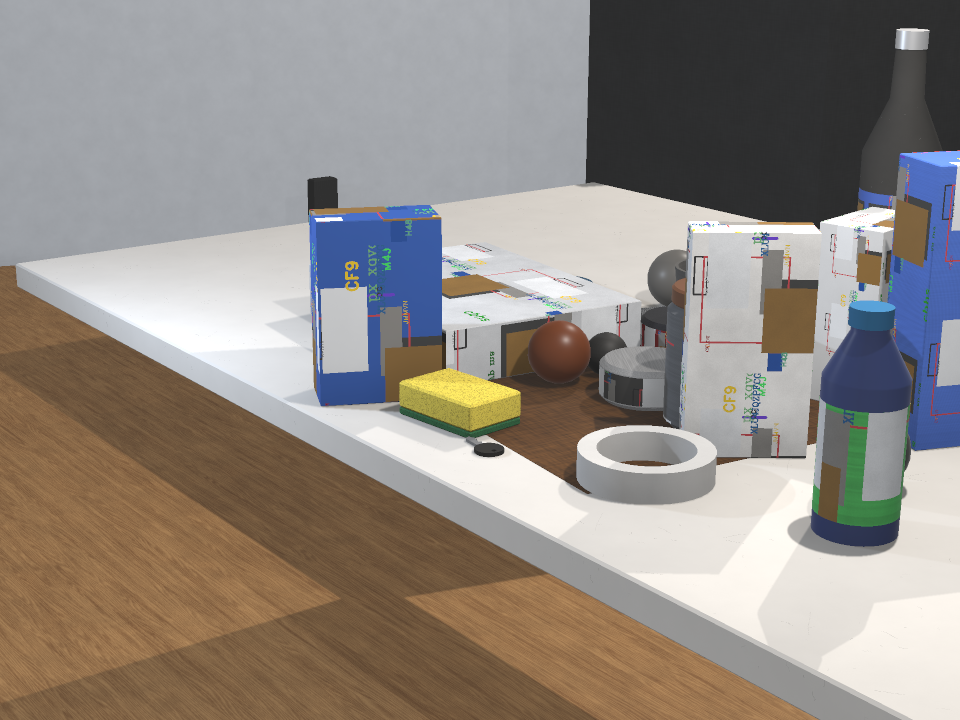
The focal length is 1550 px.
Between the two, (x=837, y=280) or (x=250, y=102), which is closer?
(x=837, y=280)

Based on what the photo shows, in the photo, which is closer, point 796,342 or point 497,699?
point 796,342

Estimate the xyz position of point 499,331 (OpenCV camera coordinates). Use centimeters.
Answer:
(1.8, -2.6, 139.8)

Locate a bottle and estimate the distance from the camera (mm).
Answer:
[862,433], 1034 mm

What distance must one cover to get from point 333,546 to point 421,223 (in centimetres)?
135.4

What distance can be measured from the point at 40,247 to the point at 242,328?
3.082m

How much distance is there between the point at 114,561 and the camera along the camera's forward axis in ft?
8.252

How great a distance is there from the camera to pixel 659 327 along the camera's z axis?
4.787 ft

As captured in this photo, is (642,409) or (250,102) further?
(250,102)

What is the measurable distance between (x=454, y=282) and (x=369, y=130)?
124.74 inches

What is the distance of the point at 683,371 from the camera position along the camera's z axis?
1222 millimetres

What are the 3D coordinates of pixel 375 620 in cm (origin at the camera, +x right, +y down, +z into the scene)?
(-15.6, 38.9, 231.8)

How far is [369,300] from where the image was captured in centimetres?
131.5

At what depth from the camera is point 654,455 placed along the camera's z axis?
121.0 centimetres

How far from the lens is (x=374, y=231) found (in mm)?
1298

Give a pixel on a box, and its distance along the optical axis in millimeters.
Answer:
[749,336], 1189 millimeters

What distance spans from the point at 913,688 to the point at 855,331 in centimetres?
26.3

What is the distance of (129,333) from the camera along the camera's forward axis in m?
1.596

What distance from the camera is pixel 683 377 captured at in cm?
122.1
